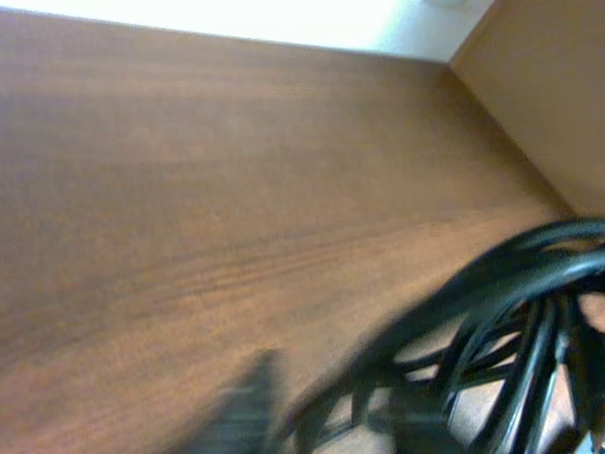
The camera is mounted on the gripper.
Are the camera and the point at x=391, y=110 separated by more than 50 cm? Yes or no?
yes
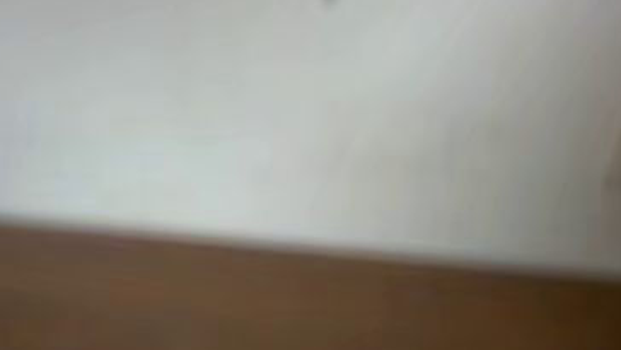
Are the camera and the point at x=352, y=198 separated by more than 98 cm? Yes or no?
no
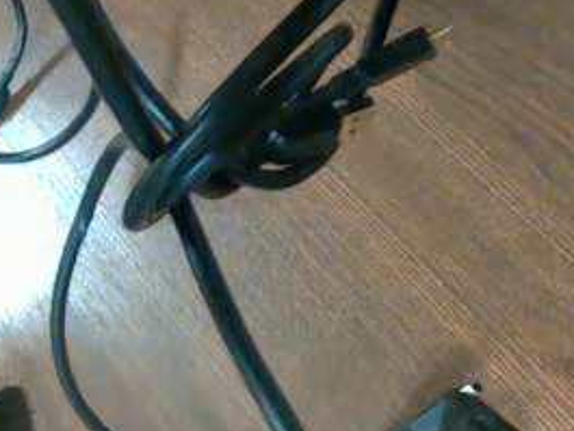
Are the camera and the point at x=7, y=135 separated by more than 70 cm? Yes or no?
no
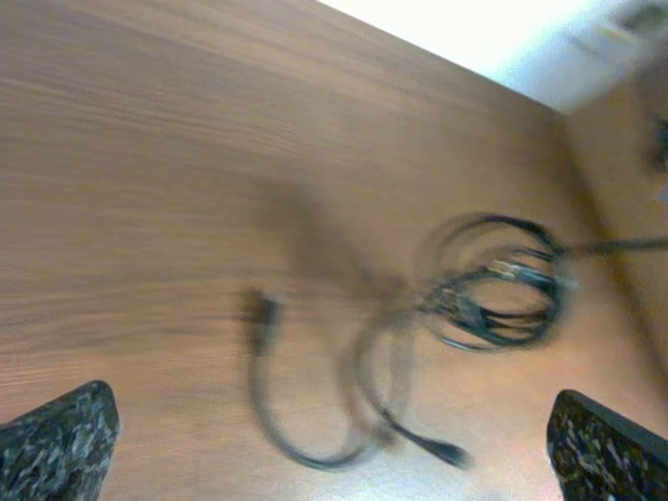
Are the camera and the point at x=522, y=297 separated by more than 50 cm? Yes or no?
yes
